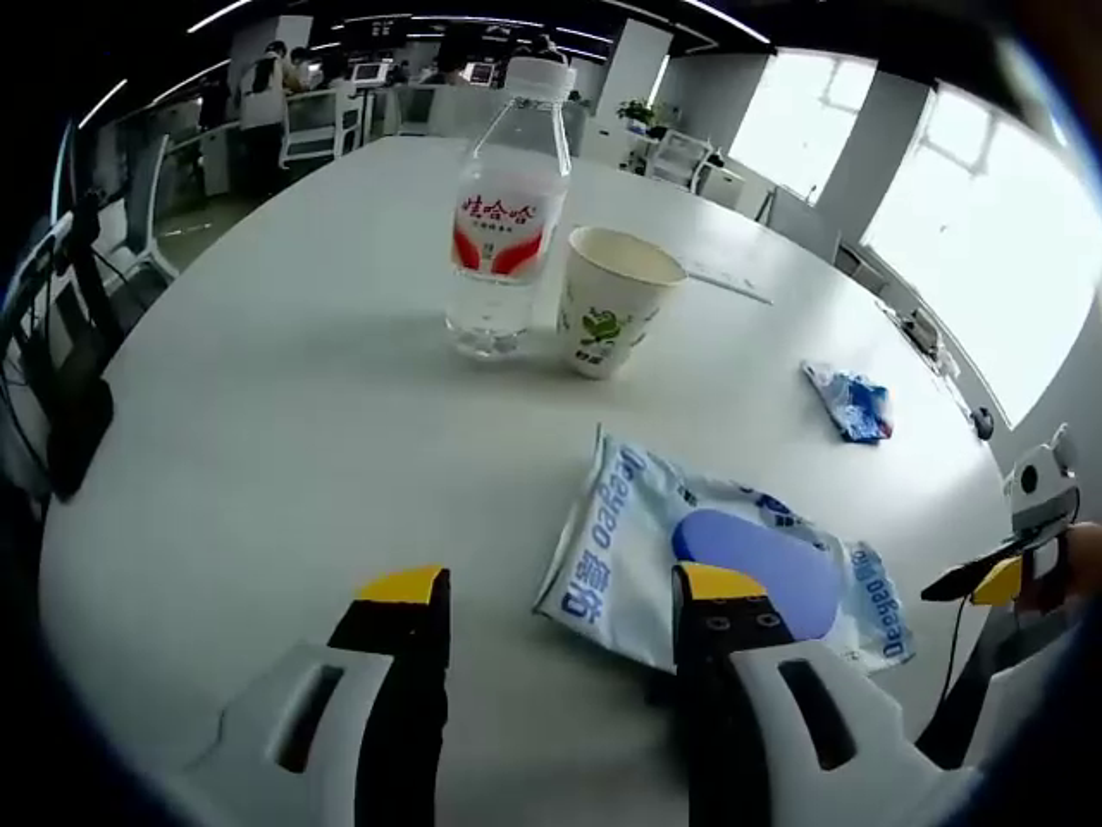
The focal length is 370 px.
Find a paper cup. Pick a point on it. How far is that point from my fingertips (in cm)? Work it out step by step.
Where the fingertips would meet: at (554, 549), depth ≈ 12.4 cm
Paper cup: at (617, 283), depth ≈ 17.6 cm
Ahead = object depth - fingertip depth = 17.6 - 12.4 = 5.2 cm
Right of the fingertips ≈ 3.1 cm
Down from the fingertips ≈ -11.4 cm
Straight-line distance = √(ahead² + right² + down²) = √(5.2² + 3.1² + (-11.4)²) = 12.9 cm
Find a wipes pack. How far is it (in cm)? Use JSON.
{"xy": [644, 512], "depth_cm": 15.9}
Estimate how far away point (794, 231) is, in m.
1.12
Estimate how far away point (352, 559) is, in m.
0.13
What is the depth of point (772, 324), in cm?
39.1
